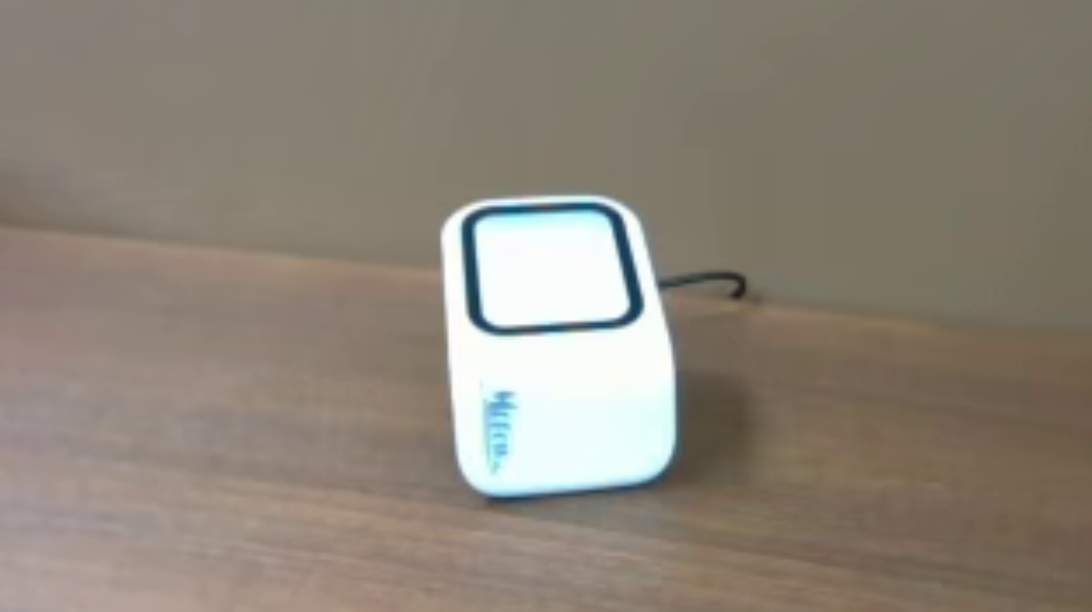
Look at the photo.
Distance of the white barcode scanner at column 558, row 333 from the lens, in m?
I'd estimate 0.465m.

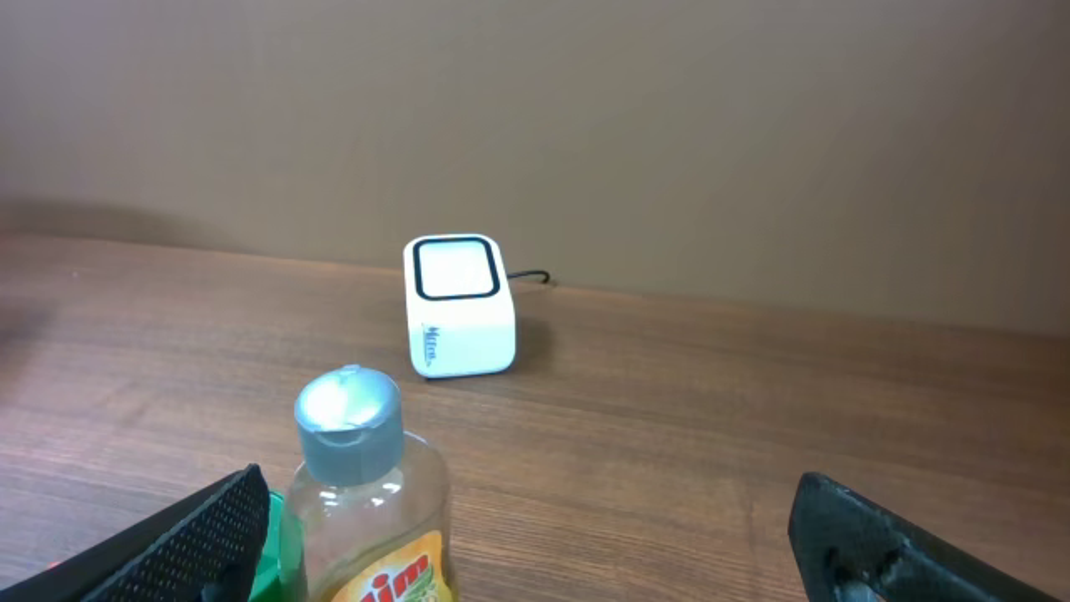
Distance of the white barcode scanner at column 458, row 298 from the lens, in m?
I'd estimate 0.467m.

